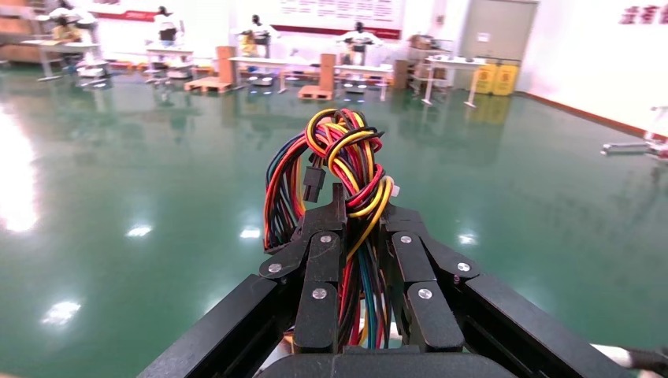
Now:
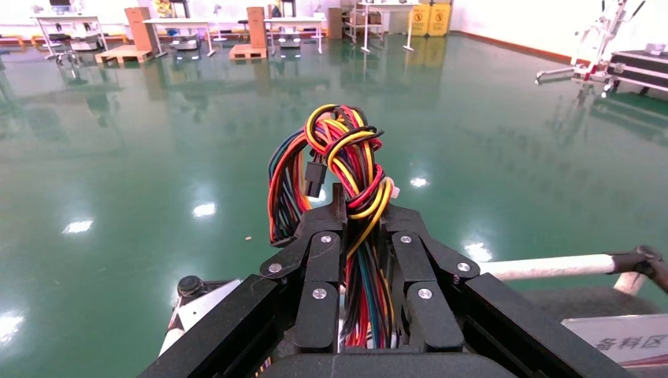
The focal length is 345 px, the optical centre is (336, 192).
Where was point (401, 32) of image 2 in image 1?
[464, 88]
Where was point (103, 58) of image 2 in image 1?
[190, 86]
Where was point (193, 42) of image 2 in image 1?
[268, 79]
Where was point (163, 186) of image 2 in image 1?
[220, 206]
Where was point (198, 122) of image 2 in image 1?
[260, 152]
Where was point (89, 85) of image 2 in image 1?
[174, 108]
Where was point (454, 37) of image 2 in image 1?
[519, 98]
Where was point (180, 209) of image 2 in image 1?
[231, 230]
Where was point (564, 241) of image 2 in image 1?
[617, 328]
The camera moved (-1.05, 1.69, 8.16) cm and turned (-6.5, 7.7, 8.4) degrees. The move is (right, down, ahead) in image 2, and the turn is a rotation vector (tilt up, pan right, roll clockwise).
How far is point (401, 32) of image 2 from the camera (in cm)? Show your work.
In image 1: (464, 88)
Lens distortion: small
With the camera's turn undone = (464, 88) rotated by (6.5, -7.7, -8.4) degrees = (399, 34)
Disparity in x = 399 - 401 = -2 px, too small to triangulate
Depth: about 708.3 cm
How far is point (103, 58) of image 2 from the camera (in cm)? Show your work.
In image 1: (190, 86)
Lens distortion: small
With the camera's turn undone = (190, 86) rotated by (6.5, -7.7, -8.4) degrees = (105, 61)
Disparity in y = 61 - 58 = 3 px, too small to triangulate
Depth: about 520.5 cm
